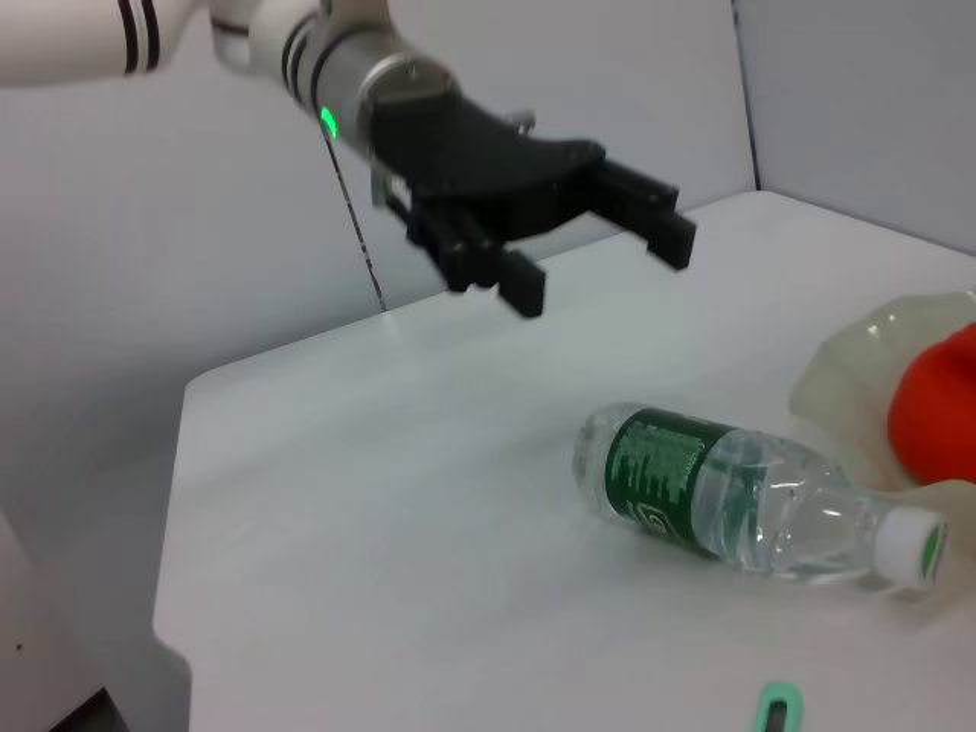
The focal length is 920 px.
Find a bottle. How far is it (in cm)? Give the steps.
Location: (743, 496)
Edges: (574, 456), (942, 548)
Apparent size = sqrt((942 - 574)^2 + (548 - 456)^2) = 379 px
Physical size ≈ 18.0 cm
Distance = focal length * physical size / apparent size = 920 * 18.0 / 379 = 43.7 cm
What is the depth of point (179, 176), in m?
0.802
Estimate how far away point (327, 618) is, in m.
0.479
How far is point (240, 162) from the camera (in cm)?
81.2
